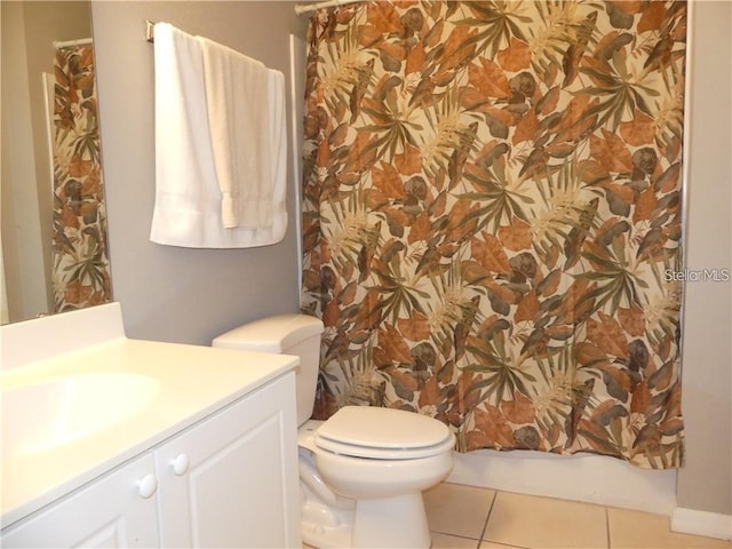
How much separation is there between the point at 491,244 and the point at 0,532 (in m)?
1.74

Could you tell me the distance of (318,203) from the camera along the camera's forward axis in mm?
2314

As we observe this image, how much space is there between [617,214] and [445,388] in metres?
0.91

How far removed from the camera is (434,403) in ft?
7.23

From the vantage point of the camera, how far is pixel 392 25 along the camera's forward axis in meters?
2.13

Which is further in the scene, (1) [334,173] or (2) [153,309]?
(1) [334,173]

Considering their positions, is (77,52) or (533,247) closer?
(77,52)

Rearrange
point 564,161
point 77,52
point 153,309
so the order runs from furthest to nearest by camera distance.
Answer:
point 564,161, point 153,309, point 77,52

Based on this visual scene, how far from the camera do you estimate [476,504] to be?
2.17 m

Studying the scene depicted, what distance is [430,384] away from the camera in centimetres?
221

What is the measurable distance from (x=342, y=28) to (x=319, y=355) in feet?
4.32

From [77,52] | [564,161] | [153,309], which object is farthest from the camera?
[564,161]

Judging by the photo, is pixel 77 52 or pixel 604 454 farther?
pixel 604 454

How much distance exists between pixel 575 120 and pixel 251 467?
1586 mm

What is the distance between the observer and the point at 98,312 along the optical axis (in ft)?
4.50

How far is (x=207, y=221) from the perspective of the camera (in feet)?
5.33

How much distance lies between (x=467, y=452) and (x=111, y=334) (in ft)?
4.71

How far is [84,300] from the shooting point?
4.42ft

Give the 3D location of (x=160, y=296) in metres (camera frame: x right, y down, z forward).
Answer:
(-0.60, 0.07, 1.60)

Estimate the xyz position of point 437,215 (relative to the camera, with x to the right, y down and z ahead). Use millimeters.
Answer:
(278, -229, 2127)

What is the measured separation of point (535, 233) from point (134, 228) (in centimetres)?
136

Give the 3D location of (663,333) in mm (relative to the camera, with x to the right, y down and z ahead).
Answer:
(1035, 205, 1901)

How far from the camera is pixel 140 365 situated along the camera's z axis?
1188mm
